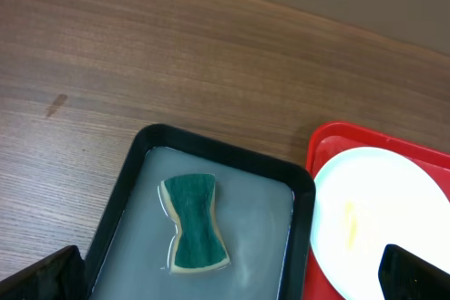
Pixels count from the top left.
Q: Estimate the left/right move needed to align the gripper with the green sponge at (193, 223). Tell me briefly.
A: Probably 3.6 cm left.
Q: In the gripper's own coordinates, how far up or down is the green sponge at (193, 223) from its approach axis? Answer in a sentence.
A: The up/down offset of the green sponge at (193, 223) from the tool axis, in gripper coordinates, is 10.5 cm down.
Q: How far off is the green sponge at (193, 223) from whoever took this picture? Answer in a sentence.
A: The camera is 27.5 cm from the green sponge at (193, 223).
